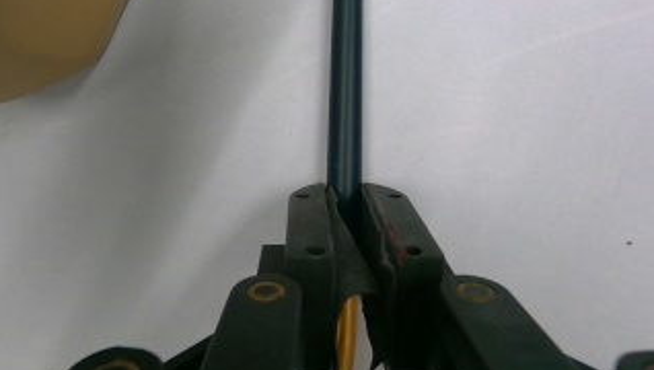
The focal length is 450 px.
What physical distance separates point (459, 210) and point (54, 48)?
93 millimetres

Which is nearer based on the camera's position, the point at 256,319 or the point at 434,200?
the point at 256,319

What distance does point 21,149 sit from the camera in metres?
0.103

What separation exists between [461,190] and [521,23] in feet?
0.135

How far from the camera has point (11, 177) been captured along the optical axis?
103 millimetres

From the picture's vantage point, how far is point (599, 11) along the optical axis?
109mm

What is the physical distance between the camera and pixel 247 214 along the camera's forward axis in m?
0.107

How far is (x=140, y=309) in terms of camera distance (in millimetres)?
106

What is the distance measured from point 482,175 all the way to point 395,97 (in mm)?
28

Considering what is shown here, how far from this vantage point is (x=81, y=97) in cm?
10.3

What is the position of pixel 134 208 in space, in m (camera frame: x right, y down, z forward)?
(-0.047, 0.006, 0.105)

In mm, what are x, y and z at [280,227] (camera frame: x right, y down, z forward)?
(-11, 10, 107)

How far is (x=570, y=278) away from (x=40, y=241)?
0.428 feet

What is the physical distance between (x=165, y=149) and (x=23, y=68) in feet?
0.108

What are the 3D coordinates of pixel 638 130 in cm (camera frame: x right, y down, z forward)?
(7.4, -1.3, 11.1)

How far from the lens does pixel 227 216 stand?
0.349ft

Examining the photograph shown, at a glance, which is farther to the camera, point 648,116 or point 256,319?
point 648,116

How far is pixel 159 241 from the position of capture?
106 mm

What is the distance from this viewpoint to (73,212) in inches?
4.11

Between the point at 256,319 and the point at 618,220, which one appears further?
the point at 618,220

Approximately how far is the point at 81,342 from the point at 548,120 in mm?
126
